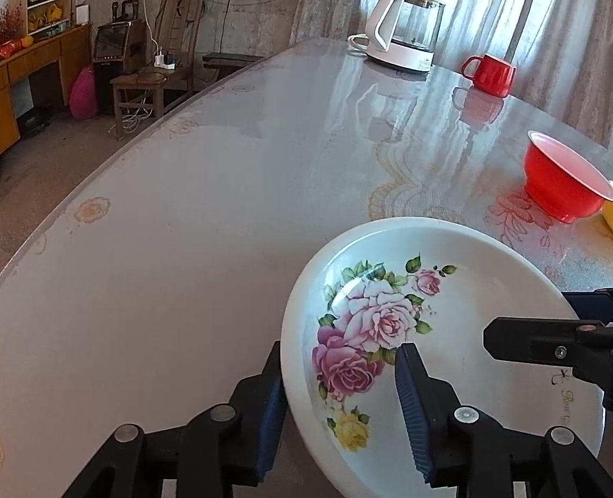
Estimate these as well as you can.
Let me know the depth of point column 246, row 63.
Maybe 157.7cm.

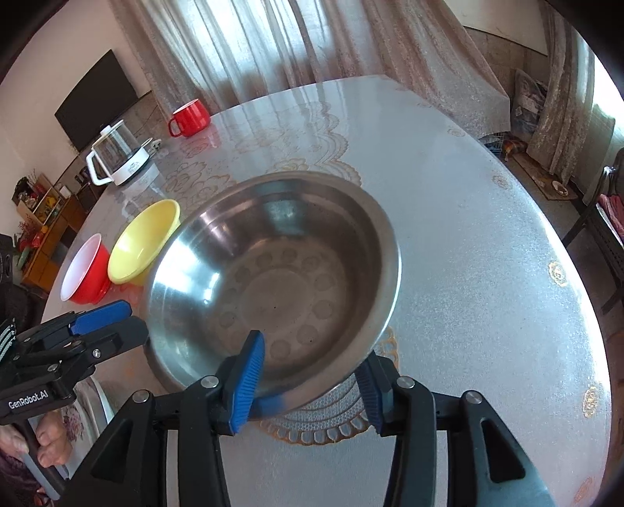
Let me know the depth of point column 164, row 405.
Maybe 6.5cm.

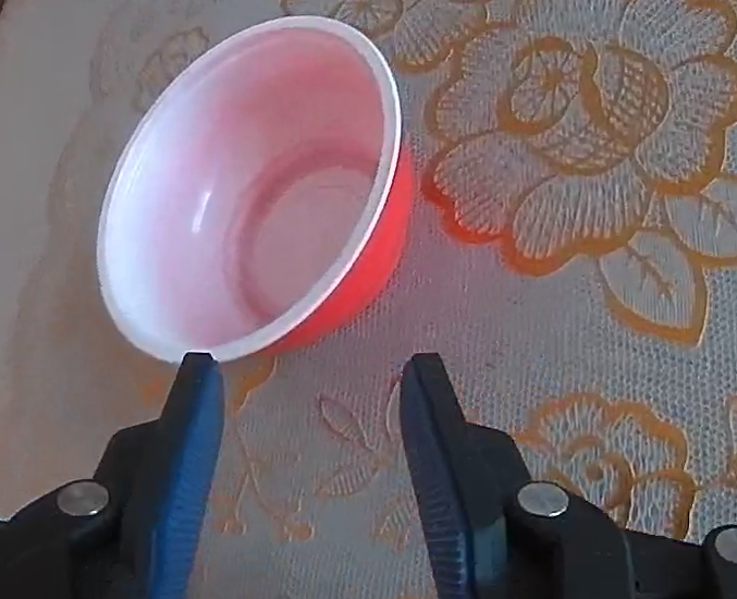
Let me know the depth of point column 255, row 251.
Maybe 24.7cm.

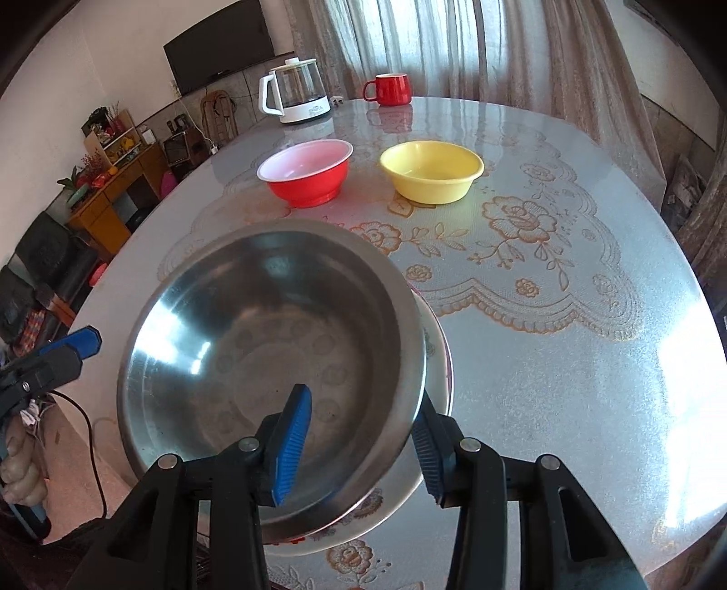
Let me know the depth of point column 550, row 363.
Maybe 16.0cm.

